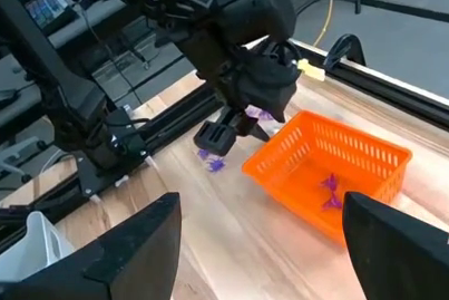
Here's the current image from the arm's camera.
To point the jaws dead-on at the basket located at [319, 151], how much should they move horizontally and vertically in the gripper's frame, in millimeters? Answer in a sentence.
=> In the gripper frame, pointing the fingers straight at the basket located at [319, 151] calls for a shift of 99 millimeters right and 114 millimeters down.
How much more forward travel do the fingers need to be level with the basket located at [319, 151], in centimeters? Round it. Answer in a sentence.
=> The forward offset of the basket located at [319, 151] from the gripper's fingertips along the approach axis is 33 centimeters.
